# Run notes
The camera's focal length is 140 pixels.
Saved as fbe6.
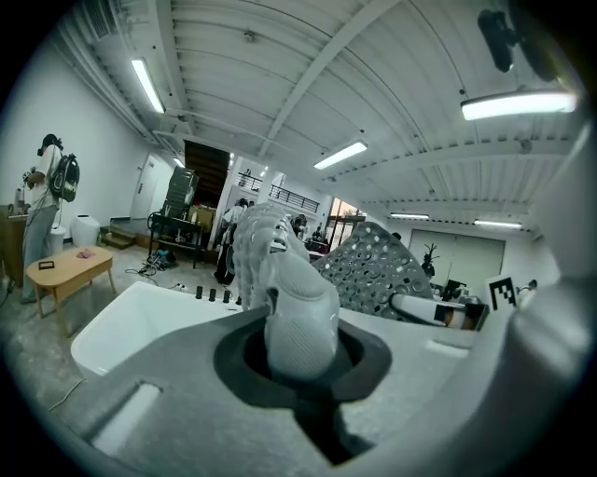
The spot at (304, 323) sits 0.06 m from the camera.
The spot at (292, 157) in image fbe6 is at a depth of 2.77 m.
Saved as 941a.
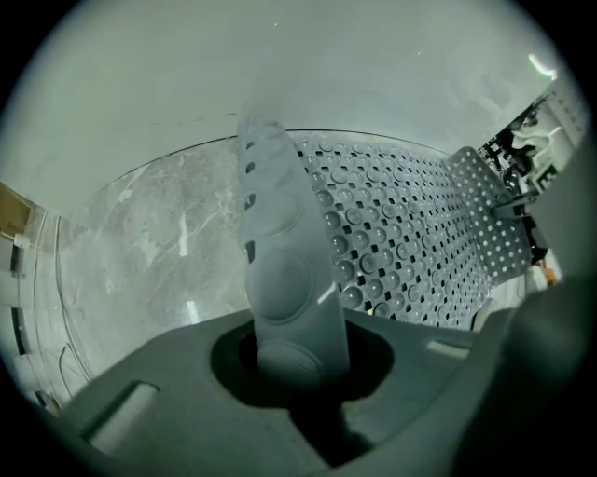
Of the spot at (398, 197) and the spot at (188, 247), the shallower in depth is the spot at (188, 247).
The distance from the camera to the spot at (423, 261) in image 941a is 0.15 m.
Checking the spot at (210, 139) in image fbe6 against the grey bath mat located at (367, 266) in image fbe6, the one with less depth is the grey bath mat located at (367, 266) in image fbe6.
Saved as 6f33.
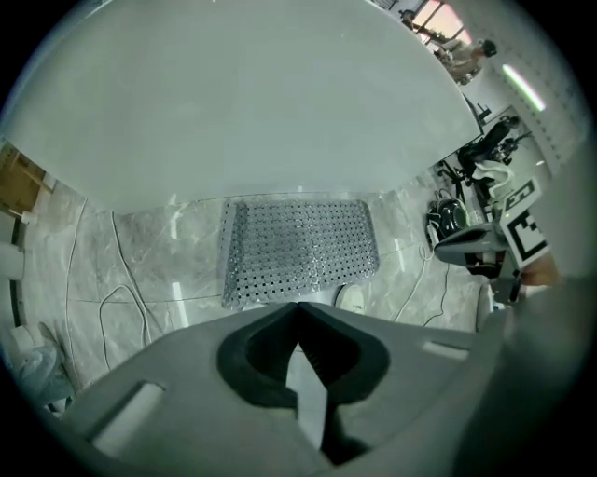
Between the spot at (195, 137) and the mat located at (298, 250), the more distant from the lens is the mat located at (298, 250).
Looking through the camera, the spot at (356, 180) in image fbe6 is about 2.81 m away.
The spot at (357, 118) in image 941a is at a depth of 0.18 m.
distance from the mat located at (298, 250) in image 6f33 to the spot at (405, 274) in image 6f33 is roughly 0.60 m
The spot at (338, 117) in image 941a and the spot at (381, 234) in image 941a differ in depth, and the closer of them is the spot at (381, 234) in image 941a.
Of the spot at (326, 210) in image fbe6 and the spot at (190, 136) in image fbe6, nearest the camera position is the spot at (190, 136) in image fbe6.
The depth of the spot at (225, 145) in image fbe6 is 2.44 m.
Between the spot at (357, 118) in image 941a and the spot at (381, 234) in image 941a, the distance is 0.20 m.
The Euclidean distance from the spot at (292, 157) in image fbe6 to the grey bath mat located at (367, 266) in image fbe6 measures 3.06 m.
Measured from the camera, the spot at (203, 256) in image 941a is 0.12 m away.
